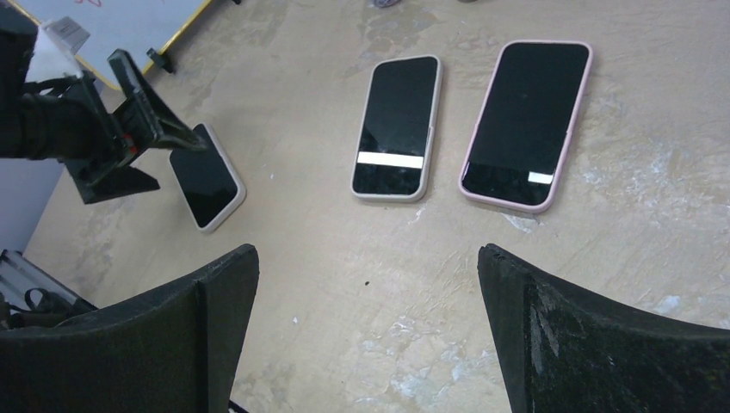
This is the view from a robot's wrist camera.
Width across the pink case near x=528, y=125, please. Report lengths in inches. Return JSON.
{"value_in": 3.0}
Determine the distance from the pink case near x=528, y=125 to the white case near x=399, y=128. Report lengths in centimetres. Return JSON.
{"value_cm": 11.5}
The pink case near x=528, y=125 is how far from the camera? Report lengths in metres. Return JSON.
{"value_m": 0.304}
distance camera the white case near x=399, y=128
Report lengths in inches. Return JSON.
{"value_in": 14.1}
